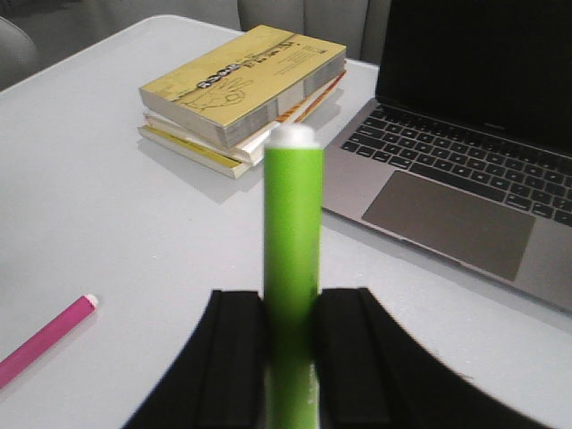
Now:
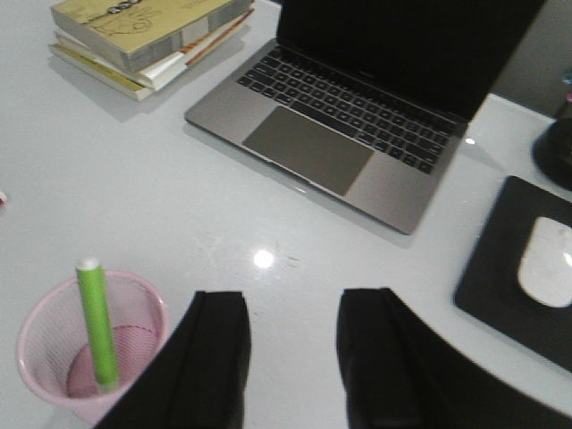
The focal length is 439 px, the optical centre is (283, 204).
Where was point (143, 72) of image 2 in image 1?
[240, 147]
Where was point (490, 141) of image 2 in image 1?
out of view
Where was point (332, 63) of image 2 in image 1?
[449, 117]
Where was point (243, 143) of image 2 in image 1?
[363, 218]
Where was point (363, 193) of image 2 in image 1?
[538, 275]
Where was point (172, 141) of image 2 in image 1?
hidden
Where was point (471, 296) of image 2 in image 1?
out of view
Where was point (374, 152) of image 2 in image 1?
[534, 218]
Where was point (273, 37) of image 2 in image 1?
[373, 96]
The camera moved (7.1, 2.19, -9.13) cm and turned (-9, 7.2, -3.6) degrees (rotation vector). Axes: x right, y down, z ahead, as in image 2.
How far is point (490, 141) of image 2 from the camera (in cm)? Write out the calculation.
Match in image 1: out of view, so can't triangulate
Depth by eye ≈ 57.3 cm
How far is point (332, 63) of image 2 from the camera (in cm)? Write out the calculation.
Match in image 1: (449, 117)
Lens distortion: small
With the camera's turn undone = (449, 117) rotated by (9, -7.2, 3.6) degrees = (401, 57)
Parallax in x = 401 − 332 = 69 px
Pixels from centre = 401 − 283 = 118 px
Depth = (focal length × move right − pixels from centre × move ahead) ÷ parallax = (439 × 7.1 − 118 × (-9.13)) ÷ 69 = (3116.9 − (-1077.34)) ÷ 69 = 4194.24 ÷ 69 = 60.8 cm
